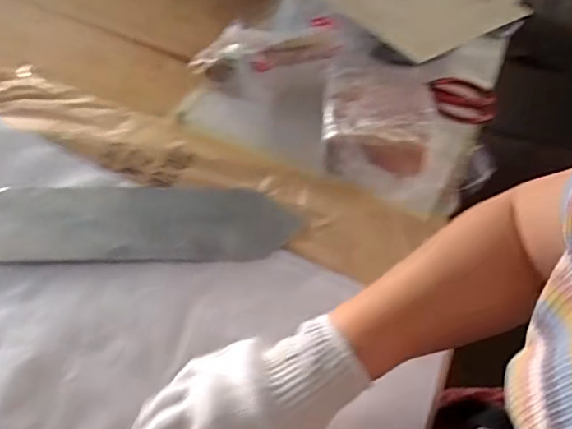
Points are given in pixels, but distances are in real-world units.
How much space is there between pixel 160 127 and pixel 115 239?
0.626 ft

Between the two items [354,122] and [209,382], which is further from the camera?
[354,122]

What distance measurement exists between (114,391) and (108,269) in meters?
0.119

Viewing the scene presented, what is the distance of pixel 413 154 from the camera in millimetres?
576

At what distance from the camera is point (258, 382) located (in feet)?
1.104

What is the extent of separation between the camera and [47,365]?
415 millimetres

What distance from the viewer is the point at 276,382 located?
0.336 meters

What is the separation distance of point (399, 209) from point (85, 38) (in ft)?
1.712

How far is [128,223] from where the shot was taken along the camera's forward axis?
20.24 inches

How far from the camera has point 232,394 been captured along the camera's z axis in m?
0.338

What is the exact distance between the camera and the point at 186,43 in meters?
0.802

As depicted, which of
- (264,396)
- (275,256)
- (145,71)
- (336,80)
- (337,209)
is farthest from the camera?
(145,71)

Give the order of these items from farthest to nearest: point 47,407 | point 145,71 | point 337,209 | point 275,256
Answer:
point 145,71, point 337,209, point 275,256, point 47,407

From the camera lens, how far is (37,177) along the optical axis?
1.818ft

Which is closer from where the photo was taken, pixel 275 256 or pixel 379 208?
pixel 275 256

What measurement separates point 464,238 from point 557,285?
0.089m

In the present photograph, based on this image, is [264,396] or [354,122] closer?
[264,396]

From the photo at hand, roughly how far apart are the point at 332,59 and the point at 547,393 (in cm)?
51.5

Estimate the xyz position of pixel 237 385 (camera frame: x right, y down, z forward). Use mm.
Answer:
(-32, 113, 342)

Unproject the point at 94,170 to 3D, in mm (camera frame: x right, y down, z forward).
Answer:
(-213, -49, 568)

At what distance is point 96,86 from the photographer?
705 millimetres

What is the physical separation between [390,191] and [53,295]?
0.369m

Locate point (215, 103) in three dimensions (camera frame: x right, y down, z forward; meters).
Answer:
(-0.092, -0.146, 0.679)
